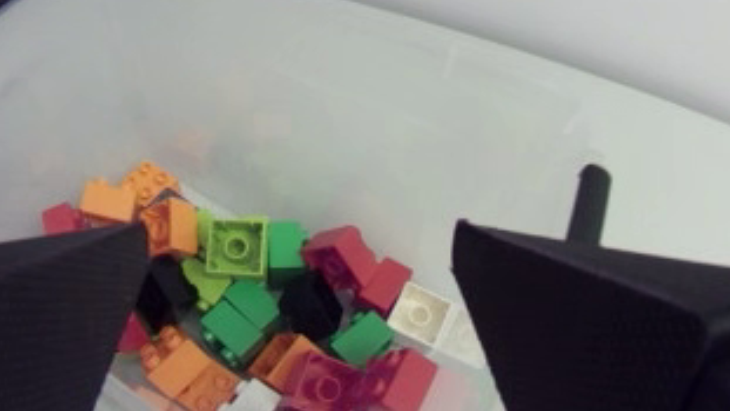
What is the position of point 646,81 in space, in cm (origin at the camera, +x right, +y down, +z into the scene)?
(28.6, -11.0, 47.4)

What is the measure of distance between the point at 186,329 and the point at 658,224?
34.9 cm

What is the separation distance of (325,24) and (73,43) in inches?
6.01

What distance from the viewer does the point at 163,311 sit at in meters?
0.27

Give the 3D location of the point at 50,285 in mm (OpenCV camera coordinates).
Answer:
(-43, 13, 65)

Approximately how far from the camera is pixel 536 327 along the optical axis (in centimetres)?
8.3

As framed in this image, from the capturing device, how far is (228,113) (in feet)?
0.90

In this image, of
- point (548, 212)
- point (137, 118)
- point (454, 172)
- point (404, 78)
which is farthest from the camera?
point (137, 118)

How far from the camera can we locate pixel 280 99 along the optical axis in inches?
9.90

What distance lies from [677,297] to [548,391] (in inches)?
1.31

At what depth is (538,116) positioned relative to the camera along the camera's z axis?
0.20 meters

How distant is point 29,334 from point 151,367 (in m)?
0.21

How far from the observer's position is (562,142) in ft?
0.65

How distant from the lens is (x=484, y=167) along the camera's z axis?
22.9 cm

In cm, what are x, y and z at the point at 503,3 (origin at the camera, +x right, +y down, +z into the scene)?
(13.5, -18.5, 46.8)

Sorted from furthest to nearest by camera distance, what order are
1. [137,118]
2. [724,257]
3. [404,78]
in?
[724,257], [137,118], [404,78]

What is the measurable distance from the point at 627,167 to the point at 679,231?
7.1 centimetres

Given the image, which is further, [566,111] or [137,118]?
[137,118]

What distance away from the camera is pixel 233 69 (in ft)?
0.82

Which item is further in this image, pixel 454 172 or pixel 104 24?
pixel 104 24

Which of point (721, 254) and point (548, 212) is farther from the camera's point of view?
point (721, 254)

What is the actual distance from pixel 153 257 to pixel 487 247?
8.84 inches

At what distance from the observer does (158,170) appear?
1.126ft
